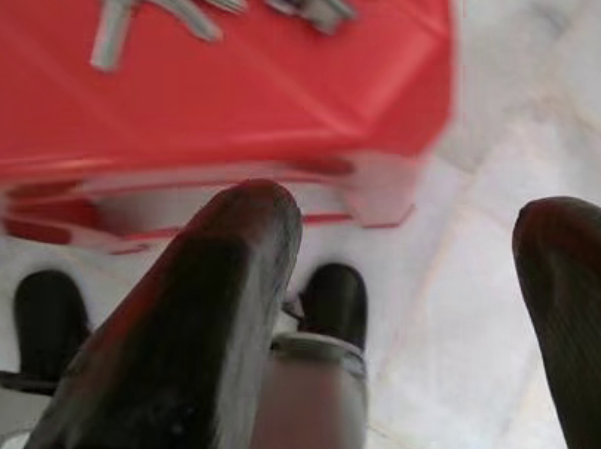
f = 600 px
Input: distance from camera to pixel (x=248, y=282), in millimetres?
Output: Roughly 71 mm from the viewpoint.
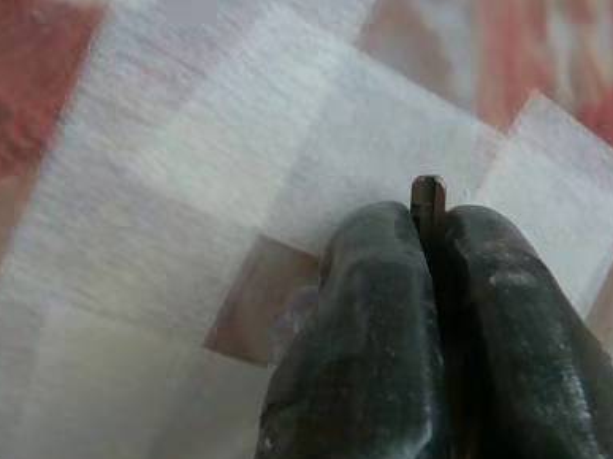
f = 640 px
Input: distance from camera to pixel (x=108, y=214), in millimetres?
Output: Roughly 100 mm from the viewpoint.
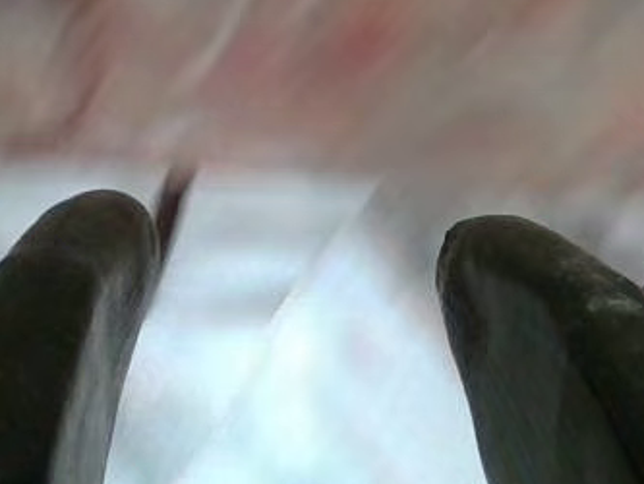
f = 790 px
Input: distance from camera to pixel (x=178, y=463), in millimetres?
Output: Roughly 673 mm from the viewpoint.
